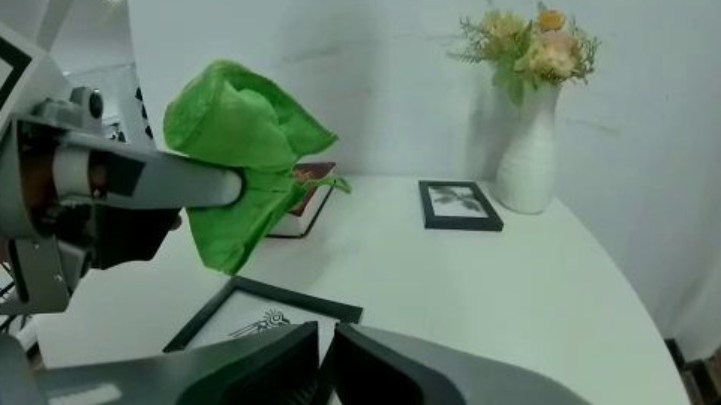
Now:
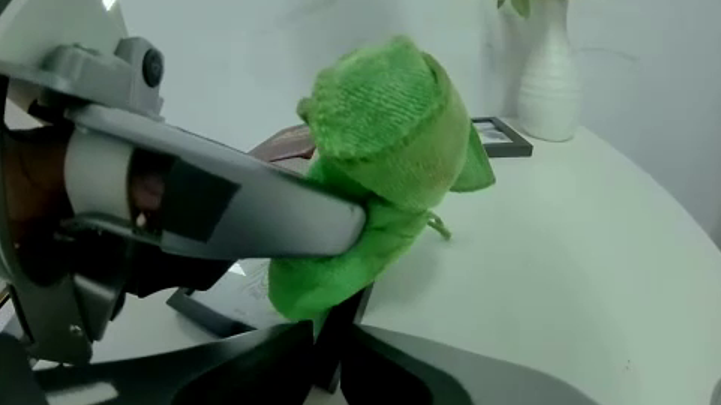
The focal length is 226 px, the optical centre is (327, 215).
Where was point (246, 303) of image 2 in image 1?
hidden
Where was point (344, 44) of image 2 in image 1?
[342, 95]
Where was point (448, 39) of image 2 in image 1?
[441, 105]
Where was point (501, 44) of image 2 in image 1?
[489, 114]
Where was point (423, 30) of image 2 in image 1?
[418, 93]
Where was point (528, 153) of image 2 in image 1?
[499, 227]
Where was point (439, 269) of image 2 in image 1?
hidden
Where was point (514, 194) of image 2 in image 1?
[478, 275]
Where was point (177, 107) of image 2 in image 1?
hidden
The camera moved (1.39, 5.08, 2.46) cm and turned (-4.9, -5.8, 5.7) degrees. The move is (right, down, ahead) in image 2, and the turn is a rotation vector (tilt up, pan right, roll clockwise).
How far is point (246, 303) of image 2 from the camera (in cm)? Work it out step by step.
Match in image 1: hidden, so can't triangulate
Depth by eye ≈ 14.9 cm
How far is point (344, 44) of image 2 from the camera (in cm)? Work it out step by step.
Match in image 1: (342, 95)
Lens distortion: too large to triangulate
Depth by eye ≈ 39.9 cm
